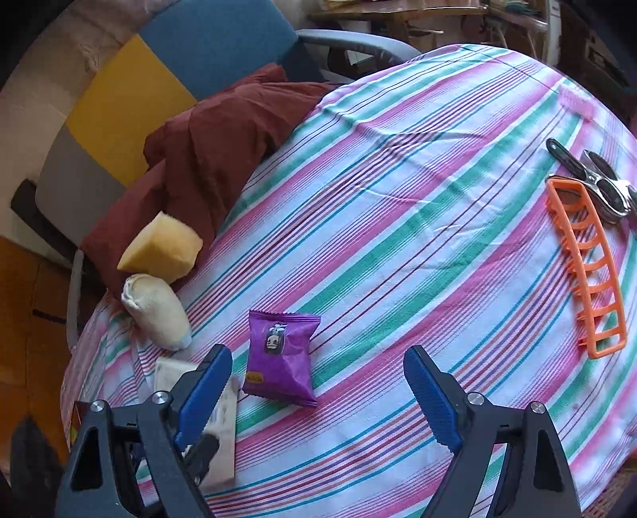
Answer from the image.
Q: Please tell me the depth of point (314, 213) as seen from the camera.
A) 5.4 inches B) 8.2 inches
A: B
Q: point (364, 342) further from lens than point (128, 366)
A) No B) Yes
A: A
Q: Which is at a greater distance from the camera, point (327, 143) or point (306, 328)?
A) point (306, 328) B) point (327, 143)
A: B
